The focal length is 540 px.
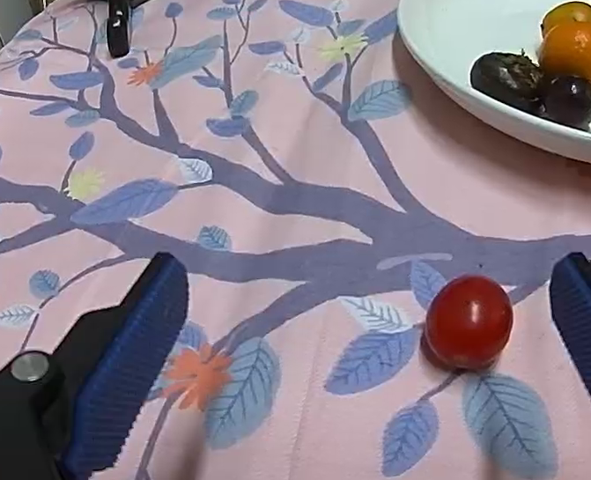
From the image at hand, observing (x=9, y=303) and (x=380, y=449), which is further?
(x=9, y=303)

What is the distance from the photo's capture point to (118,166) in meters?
0.286

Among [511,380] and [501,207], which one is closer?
[511,380]

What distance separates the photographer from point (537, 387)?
0.555 ft

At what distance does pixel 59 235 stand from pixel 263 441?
5.90 inches

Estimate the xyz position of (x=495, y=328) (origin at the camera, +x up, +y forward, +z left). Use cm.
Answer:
(-3.1, 16.7, -6.3)

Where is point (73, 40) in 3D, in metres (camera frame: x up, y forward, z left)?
(0.153, 0.401, 0.189)

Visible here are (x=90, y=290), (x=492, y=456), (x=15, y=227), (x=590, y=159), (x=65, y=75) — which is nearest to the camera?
(x=492, y=456)

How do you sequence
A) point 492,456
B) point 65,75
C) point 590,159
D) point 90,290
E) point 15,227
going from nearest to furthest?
point 492,456 < point 590,159 < point 90,290 < point 15,227 < point 65,75

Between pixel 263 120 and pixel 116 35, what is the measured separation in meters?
0.167

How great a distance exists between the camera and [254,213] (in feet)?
0.803

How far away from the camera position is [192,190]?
0.263 metres

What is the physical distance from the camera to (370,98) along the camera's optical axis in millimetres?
281

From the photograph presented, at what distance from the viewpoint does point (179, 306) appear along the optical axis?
0.121m

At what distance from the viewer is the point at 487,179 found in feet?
0.774

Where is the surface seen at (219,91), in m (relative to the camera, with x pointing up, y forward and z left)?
(0.089, 0.319, 0.047)

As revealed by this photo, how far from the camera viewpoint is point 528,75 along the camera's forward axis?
23.2 cm

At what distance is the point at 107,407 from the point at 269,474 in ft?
0.315

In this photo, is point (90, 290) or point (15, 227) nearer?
point (90, 290)

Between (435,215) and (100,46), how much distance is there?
1.017 ft

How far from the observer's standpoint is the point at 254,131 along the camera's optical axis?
285 mm

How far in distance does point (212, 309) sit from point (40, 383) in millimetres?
136
